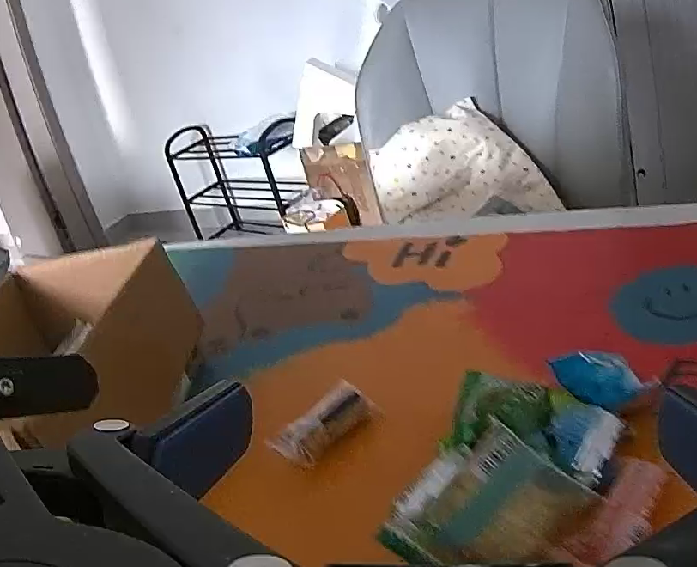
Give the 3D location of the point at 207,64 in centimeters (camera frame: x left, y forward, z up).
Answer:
(58.0, 240.2, 84.7)

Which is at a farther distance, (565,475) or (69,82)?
(69,82)

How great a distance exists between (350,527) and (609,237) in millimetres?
300

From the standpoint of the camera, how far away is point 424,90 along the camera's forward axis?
3.532 ft

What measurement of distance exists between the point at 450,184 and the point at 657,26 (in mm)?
1082

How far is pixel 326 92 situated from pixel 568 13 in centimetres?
109.7

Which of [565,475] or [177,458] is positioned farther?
[565,475]

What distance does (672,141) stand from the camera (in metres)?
1.743

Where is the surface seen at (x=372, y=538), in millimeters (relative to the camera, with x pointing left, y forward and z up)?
(-9, 294, -123)

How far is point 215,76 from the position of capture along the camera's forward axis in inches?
94.92

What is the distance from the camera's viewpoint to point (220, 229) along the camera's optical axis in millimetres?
2764

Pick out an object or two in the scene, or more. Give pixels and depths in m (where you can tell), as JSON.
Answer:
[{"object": "green packet", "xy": [491, 491], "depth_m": 0.247}, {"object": "pink packet", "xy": [619, 509], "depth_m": 0.236}, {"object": "blue packet", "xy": [593, 374], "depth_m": 0.301}, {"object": "small clear-wrapped snack", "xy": [328, 419]}, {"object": "grey armchair", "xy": [500, 79], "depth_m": 1.028}]

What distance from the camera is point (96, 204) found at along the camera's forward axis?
9.923ft

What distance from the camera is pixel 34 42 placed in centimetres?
260.3

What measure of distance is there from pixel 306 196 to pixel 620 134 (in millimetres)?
1367

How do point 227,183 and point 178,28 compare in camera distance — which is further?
point 227,183

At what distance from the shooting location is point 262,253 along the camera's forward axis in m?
0.633

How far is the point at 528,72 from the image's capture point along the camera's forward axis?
3.239 feet
